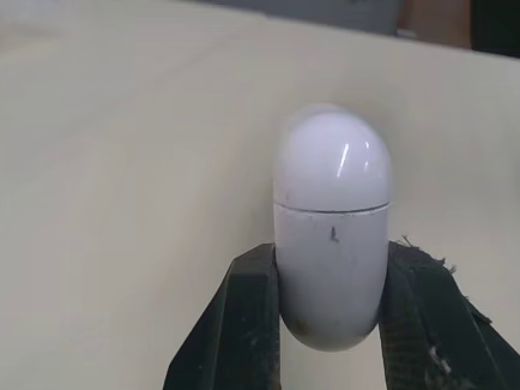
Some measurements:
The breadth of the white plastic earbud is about 1.9 centimetres.
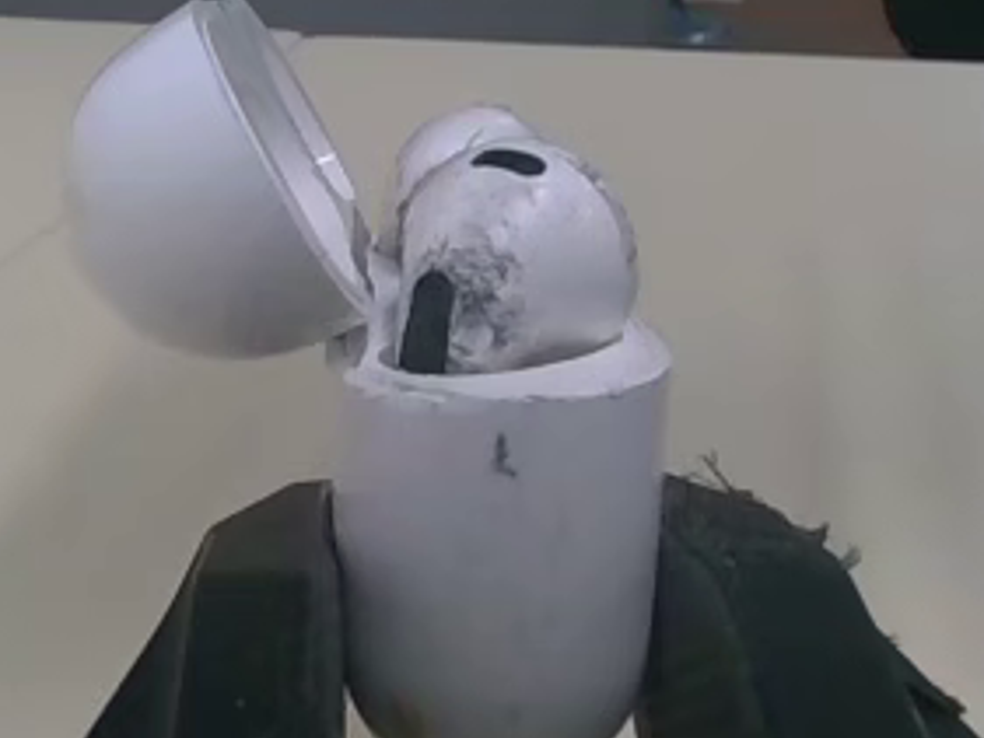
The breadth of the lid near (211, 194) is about 1.7 centimetres.
